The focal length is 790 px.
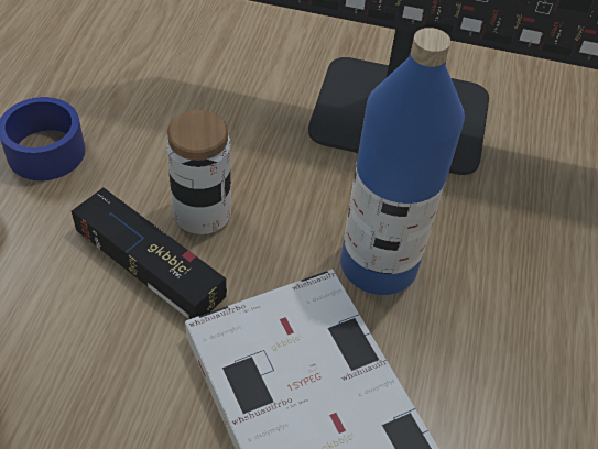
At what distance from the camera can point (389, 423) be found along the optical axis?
29.10 inches

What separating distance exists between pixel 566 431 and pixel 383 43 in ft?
1.97

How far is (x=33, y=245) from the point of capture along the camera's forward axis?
2.883 ft

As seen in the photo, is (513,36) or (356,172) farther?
(513,36)

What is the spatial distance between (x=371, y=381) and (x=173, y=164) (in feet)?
0.98

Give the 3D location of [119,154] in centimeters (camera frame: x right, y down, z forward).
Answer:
(-22.0, -8.6, 97.2)

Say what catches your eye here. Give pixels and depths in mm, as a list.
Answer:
- book [313,396]: 751 mm
- monitor [460,7]: 895 mm
- jar [199,171]: 813 mm

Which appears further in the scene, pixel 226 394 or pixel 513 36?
pixel 513 36

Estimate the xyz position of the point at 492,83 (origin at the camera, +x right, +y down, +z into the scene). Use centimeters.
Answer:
(26.6, -19.5, 109.6)

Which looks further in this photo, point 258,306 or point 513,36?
point 513,36

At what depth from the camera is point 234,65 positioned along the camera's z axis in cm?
108.7

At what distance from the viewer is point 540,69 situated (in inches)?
44.06

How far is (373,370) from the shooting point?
0.77 metres

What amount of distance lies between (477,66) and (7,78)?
63.8 cm

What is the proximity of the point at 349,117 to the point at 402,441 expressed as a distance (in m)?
0.45

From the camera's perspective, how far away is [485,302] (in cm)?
86.8

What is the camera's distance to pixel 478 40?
923mm

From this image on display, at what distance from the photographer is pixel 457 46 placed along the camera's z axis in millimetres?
1140
